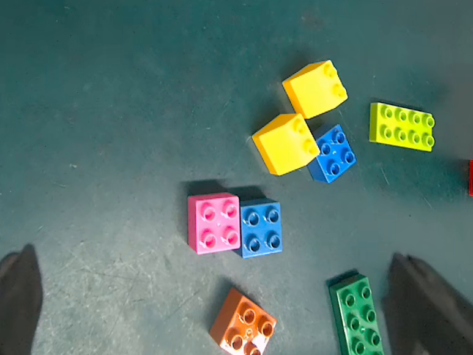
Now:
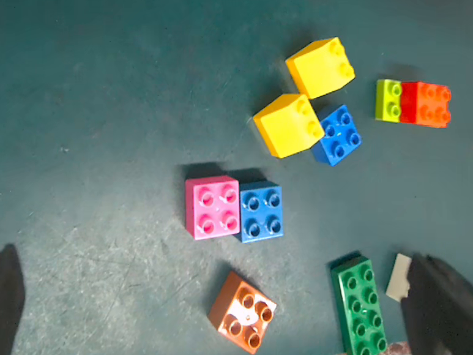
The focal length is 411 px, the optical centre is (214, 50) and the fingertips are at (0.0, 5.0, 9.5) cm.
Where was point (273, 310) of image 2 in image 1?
[273, 326]
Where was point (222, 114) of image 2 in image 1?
[222, 133]
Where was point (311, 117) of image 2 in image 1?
[306, 136]
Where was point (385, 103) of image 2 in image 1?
[378, 125]
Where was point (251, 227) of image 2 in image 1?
[251, 243]
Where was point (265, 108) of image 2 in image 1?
[263, 127]
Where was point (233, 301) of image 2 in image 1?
[234, 316]
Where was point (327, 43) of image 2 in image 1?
[320, 66]
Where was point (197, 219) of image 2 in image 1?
[200, 234]
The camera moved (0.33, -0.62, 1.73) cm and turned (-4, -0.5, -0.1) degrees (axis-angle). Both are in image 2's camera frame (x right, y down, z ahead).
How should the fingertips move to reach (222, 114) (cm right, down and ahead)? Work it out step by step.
Match in image 1: (222, 133)
Lens distortion: small, but non-square pixels can throw off triangulation
Depth ≈ 28.5 cm
Right of the camera ≈ 0.5 cm
Down from the camera ≈ 4.1 cm
Offset = (right, down, depth) - fingertips = (0.5, 4.1, 28.5) - (0.0, 5.0, 9.5) = (0.5, -0.9, 19.0) cm
Is that point where the fingertips would close? no
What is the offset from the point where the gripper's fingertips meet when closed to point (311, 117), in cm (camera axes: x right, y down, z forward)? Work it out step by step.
Match in image 1: (306, 136)
Lens distortion: small, but non-square pixels can throw off triangulation
Depth ≈ 27.8 cm
Right of the camera ≈ 6.5 cm
Down from the camera ≈ 4.3 cm
Offset = (right, down, depth) - fingertips = (6.5, 4.3, 27.8) - (0.0, 5.0, 9.5) = (6.5, -0.7, 18.3) cm
Is that point where the fingertips would close? no
